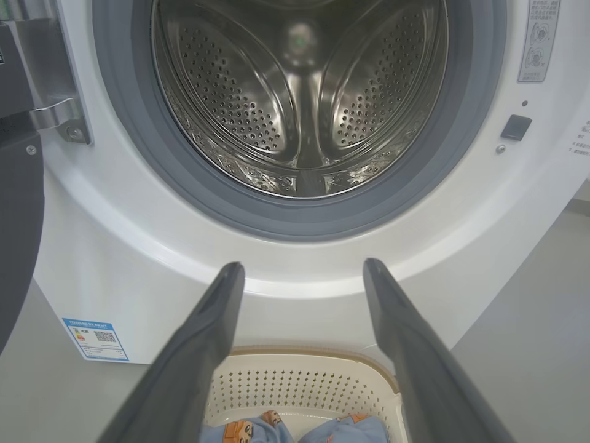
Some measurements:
(1) Do you think pixel (252, 407) or pixel (99, 37) is closer to the camera?
Solution: Pixel (99, 37)
(2) Tell me if pixel (354, 139) is farther away than pixel (589, 271). Return a boolean.
Solution: False
(3) depth from camera for pixel (452, 202)
Solution: 0.31 metres
(4) How far off is pixel (535, 149) from whoever took this picture?
Solution: 0.27 metres
(5) Is pixel (401, 329) at less than 0.03 metres from the camera? Return a boolean.
Solution: False
